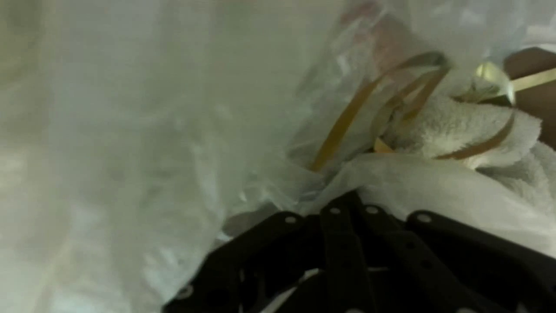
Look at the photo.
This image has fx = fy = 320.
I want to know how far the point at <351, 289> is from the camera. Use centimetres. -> 7.7 cm
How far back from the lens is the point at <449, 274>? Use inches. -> 3.3 in
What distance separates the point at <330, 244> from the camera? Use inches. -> 3.9 in
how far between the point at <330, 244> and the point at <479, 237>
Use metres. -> 0.053 m
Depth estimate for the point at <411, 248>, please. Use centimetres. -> 9.6 cm
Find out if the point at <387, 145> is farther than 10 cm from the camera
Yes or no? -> Yes
